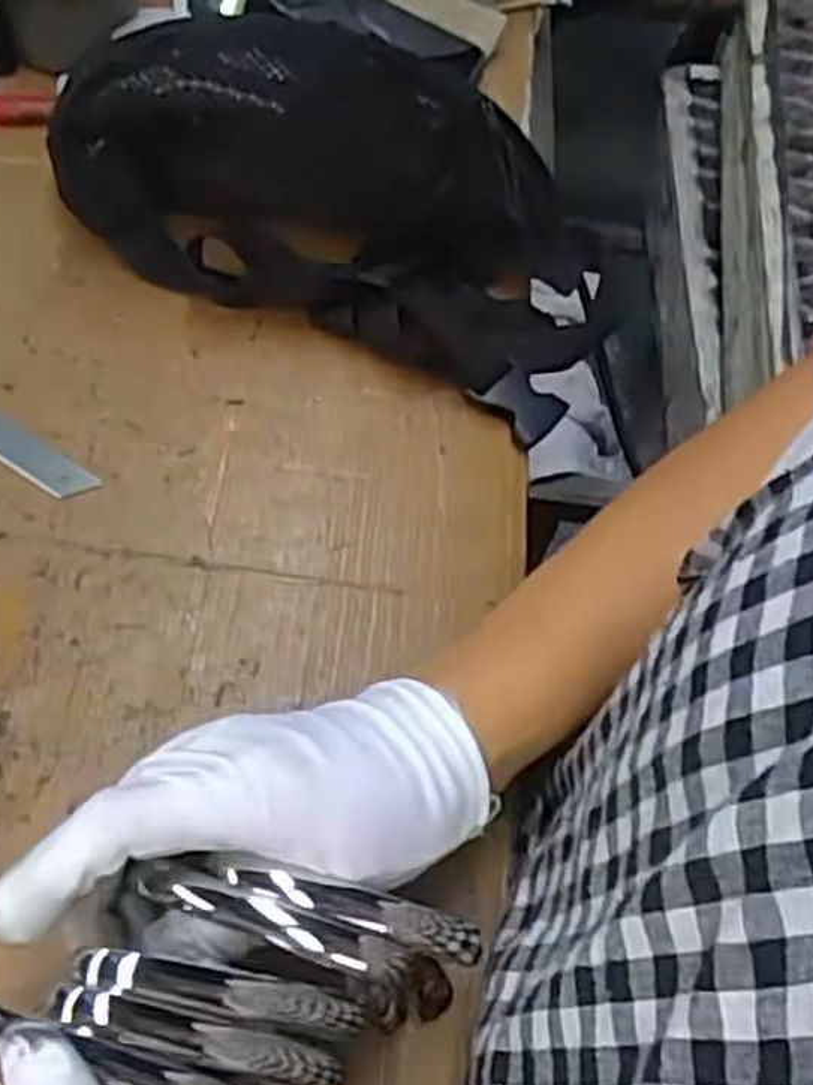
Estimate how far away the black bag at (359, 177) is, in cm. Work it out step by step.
Opposite edges: (60, 90), (604, 327)
True size ≈ 28.8 cm
Size in the image = sqrt((604 - 60)^2 + (327 - 90)^2) = 593 px
Focal length ≈ 1040 px
Distance from the camera = focal length * true size / size in the image = 1040 * 28.8 / 593 = 50.5 cm
